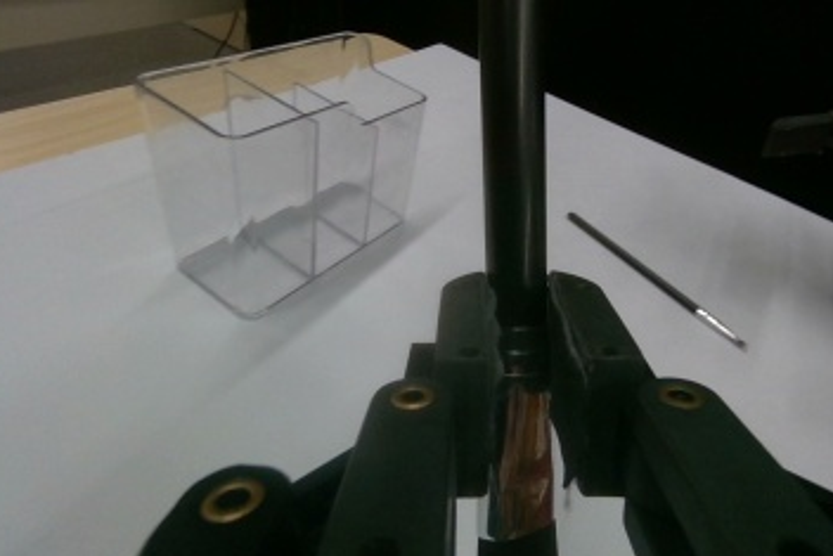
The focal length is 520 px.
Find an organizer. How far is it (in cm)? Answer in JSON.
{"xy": [285, 126], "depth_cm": 20.3}
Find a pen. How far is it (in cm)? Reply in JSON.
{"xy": [704, 315], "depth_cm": 33.1}
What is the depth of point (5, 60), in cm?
114.3
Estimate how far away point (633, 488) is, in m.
0.073
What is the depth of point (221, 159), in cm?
19.4
